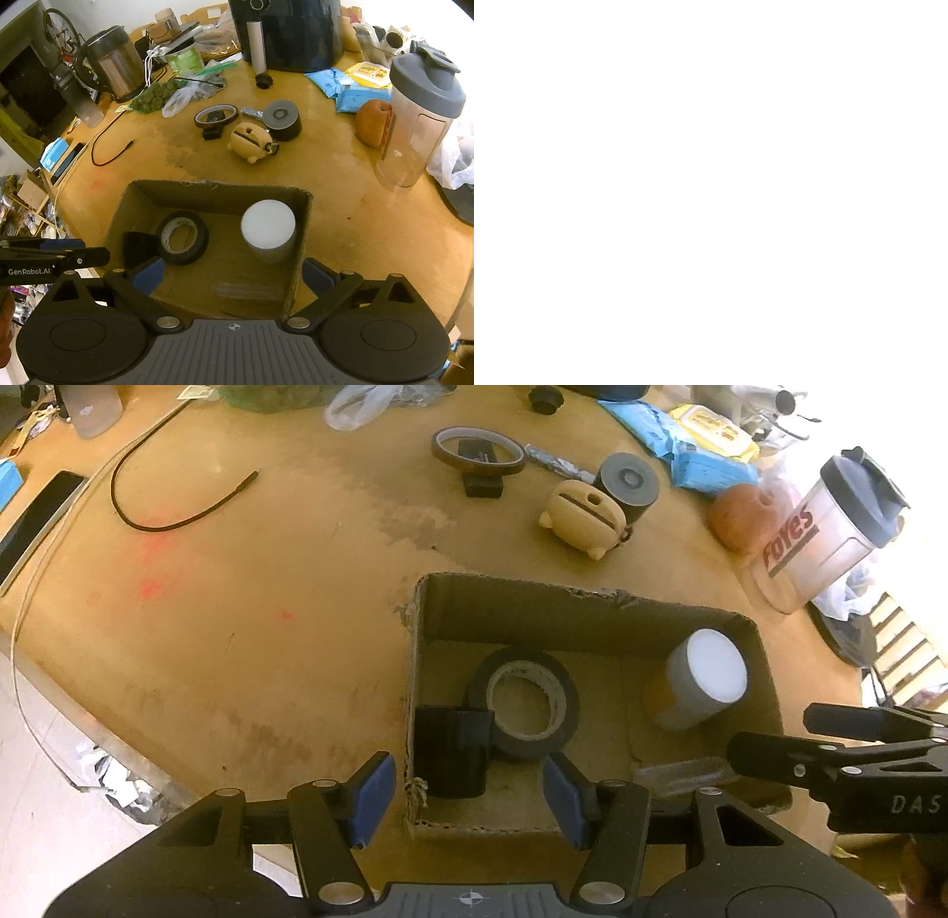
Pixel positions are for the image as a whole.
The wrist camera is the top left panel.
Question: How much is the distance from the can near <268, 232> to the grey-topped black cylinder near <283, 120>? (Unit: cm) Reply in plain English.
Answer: A string stretched from the can near <268, 232> to the grey-topped black cylinder near <283, 120> would measure 19.1 centimetres.

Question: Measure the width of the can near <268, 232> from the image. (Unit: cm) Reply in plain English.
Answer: The span of the can near <268, 232> from edge to edge is 5.3 centimetres.

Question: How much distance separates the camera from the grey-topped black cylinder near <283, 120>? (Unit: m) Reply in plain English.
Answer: The grey-topped black cylinder near <283, 120> sits 0.310 metres from the camera.

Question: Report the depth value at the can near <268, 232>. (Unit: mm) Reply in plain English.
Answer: The range from the camera to the can near <268, 232> is 204 millimetres.

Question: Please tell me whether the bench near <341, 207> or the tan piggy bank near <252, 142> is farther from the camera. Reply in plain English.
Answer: Seen from the camera, of the bench near <341, 207> and the tan piggy bank near <252, 142> the further one is the tan piggy bank.

